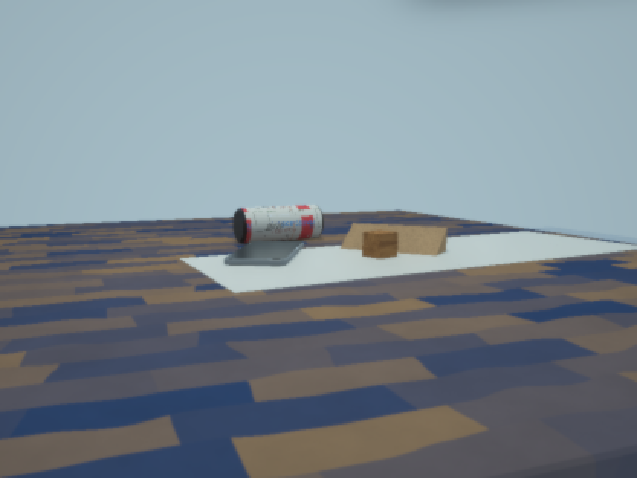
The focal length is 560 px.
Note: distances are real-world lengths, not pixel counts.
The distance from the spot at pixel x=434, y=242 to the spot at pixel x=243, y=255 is 25 cm.
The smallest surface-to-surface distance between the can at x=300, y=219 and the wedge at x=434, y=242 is 7 cm.
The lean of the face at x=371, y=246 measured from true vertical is 0°.
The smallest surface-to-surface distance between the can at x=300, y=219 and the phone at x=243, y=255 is 2 cm.
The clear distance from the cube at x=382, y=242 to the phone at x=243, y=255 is 8 cm.
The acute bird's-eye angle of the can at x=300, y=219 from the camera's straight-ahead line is 62°.
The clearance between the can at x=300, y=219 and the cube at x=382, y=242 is 16 cm.
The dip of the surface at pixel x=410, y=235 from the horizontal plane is 36°.
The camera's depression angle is 7°.
